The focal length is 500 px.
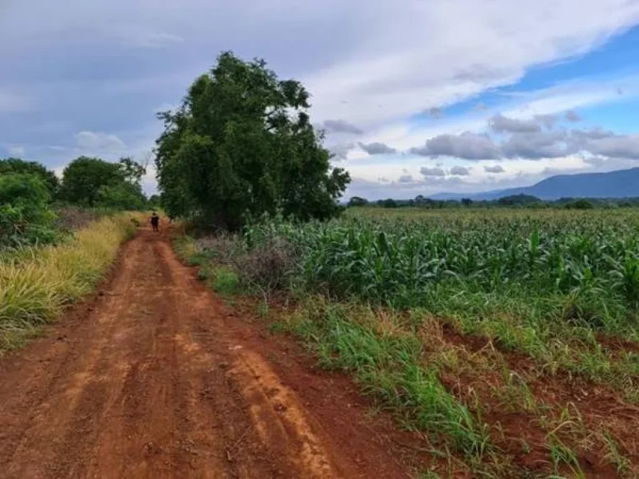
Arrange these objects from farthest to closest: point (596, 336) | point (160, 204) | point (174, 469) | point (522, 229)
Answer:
point (160, 204) > point (522, 229) > point (596, 336) > point (174, 469)

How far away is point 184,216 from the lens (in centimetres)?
2919

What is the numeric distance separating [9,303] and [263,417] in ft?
16.0

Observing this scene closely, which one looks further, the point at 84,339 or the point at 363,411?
the point at 84,339

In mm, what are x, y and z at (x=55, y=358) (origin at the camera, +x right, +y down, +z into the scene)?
(-3120, 1411, 5914)

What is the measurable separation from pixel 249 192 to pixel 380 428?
1913cm

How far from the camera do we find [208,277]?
12375 mm

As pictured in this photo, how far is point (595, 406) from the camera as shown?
14.2 feet

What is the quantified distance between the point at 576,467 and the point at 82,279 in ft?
32.4

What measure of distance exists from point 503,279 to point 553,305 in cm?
156

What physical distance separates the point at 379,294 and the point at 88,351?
4.16 meters

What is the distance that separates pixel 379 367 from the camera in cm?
519

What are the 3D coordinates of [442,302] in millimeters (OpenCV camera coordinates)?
(1777, 904, 7223)

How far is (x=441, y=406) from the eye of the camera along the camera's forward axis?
411 cm

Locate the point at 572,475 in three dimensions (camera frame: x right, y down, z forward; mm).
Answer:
(1660, 1549, 3285)

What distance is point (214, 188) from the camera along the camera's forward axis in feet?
73.8

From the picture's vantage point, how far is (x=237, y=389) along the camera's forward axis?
4902 mm

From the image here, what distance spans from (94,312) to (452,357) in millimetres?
6130

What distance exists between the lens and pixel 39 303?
7680 millimetres

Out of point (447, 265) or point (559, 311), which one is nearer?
point (559, 311)

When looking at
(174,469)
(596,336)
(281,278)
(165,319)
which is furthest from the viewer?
(281,278)

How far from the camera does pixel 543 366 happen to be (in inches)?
199
